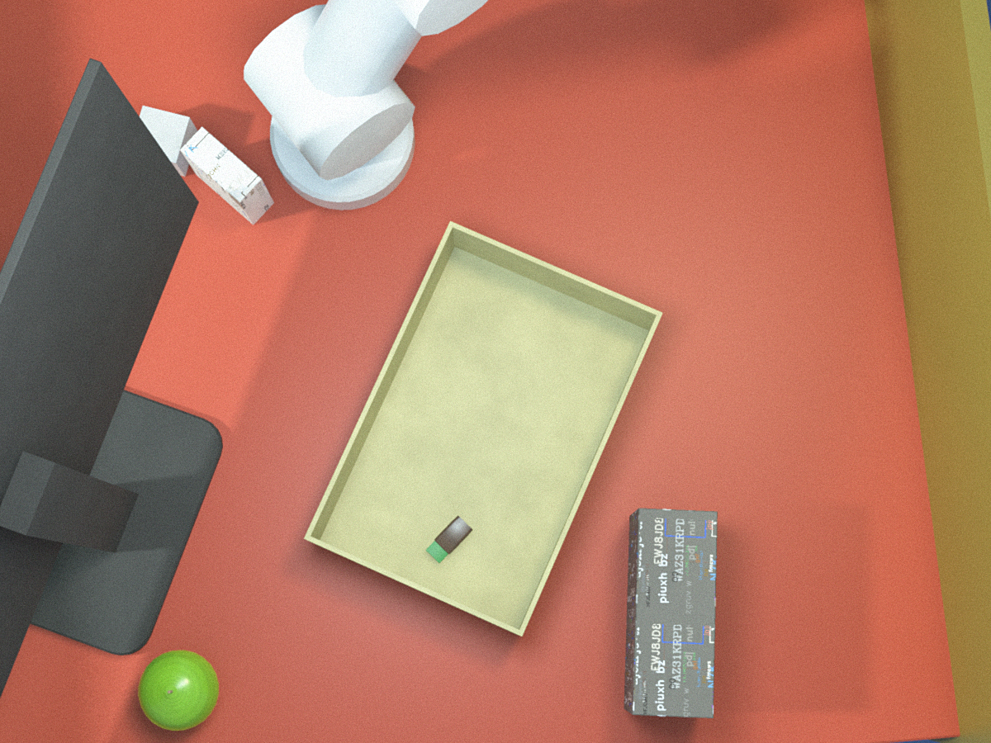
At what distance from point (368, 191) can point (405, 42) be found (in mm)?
217

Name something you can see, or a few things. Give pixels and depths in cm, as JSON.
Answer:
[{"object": "box", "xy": [670, 612], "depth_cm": 130.6}, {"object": "plug", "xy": [449, 539], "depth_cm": 140.0}]

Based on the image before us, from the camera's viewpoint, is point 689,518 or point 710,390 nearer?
point 689,518

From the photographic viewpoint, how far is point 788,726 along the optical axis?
1384 mm

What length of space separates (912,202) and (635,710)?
501mm

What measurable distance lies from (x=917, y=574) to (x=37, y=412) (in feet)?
2.504

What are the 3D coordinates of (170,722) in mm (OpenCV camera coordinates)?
(-273, 295, 1334)

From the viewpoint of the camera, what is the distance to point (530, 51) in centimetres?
148.2

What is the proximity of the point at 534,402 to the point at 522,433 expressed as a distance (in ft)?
0.100

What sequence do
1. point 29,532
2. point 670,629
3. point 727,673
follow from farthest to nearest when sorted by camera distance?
point 727,673, point 670,629, point 29,532

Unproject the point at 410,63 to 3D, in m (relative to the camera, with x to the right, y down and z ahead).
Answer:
(-0.079, -0.286, 1.480)

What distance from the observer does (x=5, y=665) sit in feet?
4.222

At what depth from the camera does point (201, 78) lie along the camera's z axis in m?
1.478

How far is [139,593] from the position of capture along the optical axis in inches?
54.84

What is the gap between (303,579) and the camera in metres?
1.405

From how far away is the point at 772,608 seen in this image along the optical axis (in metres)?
1.400

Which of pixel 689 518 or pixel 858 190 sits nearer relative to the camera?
pixel 689 518

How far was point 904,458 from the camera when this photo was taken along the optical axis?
1421mm
